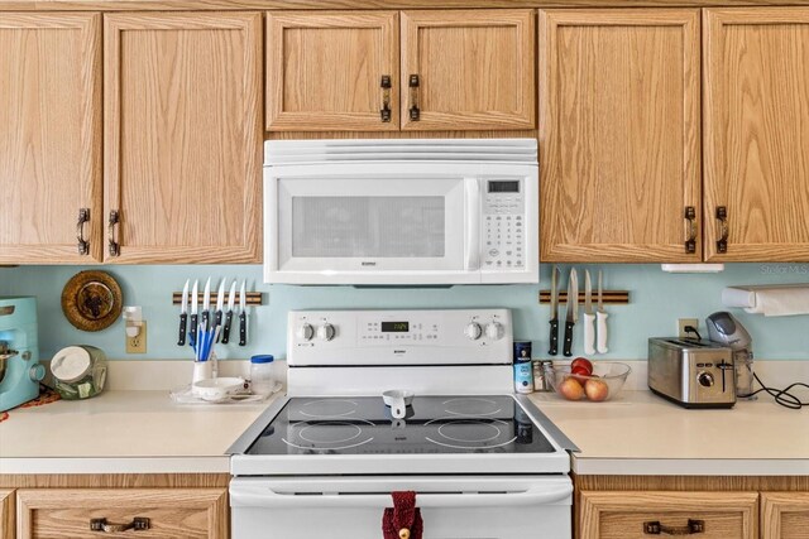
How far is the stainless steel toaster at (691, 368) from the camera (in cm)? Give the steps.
Edges: (647, 372), (736, 373)
True size across the line of sight ≈ 27.1 cm
Apparent size = √((736 − 647)² + (373 − 372)²) = 89 px
Focal length ≈ 560 px
Distance = focal length × true size ÷ apparent size = 560 × 27.1 ÷ 89 = 170.5 cm
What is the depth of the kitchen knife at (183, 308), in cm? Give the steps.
Edges: (186, 280), (181, 346)
True size across the line of sight ≈ 23.2 cm
Apparent size = √((186 − 181)² + (346 − 280)²) = 66 px
Distance = focal length × true size ÷ apparent size = 560 × 23.2 ÷ 66 = 196.8 cm
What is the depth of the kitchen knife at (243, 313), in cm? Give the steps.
Edges: (243, 281), (243, 346)
True size across the line of sight ≈ 22.9 cm
Apparent size = 346 − 281 = 65 px
Distance = focal length × true size ÷ apparent size = 560 × 22.9 ÷ 65 = 197.3 cm
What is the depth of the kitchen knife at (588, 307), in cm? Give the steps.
Edges: (589, 271), (589, 355)
True size across the line of sight ≈ 29.8 cm
Apparent size = 355 − 271 = 84 px
Distance = focal length × true size ÷ apparent size = 560 × 29.8 ÷ 84 = 198.7 cm
